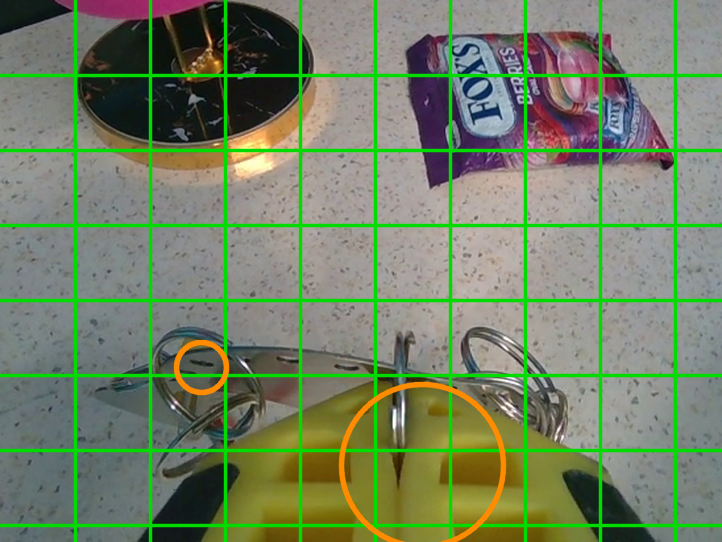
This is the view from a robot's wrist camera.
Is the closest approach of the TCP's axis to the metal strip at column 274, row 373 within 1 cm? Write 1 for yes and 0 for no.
0
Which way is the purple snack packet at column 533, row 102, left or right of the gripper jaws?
right
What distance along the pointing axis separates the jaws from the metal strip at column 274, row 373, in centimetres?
approx. 1.8 cm
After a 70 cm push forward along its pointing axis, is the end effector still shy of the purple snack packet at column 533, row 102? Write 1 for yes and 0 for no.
0
